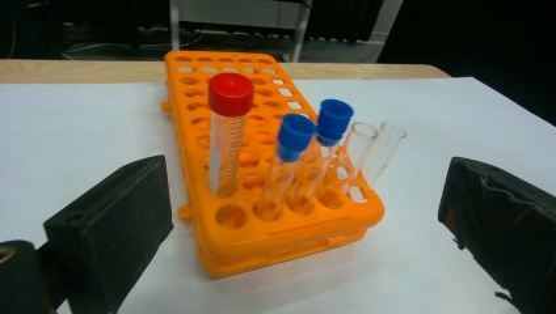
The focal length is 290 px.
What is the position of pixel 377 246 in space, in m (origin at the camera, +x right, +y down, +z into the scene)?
(0.080, 0.072, 0.229)

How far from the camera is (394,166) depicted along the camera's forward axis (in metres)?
0.311

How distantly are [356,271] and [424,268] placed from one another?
5.9 centimetres

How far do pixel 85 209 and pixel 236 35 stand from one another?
7.384 feet

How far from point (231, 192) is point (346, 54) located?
237.7 cm

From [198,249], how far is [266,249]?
4.3 cm

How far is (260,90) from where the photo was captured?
284 mm

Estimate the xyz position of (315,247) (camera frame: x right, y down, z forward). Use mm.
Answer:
(26, 63, 197)

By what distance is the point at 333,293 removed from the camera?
0.634 ft

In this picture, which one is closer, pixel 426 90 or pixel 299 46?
pixel 426 90

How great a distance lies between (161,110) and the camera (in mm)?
288

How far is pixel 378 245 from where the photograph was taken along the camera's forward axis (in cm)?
23.0

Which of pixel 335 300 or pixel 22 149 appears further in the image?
pixel 22 149

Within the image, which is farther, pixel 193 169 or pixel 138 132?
pixel 138 132

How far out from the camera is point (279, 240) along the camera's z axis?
0.167m

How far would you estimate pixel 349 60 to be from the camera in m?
2.208

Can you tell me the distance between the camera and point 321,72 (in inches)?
19.82
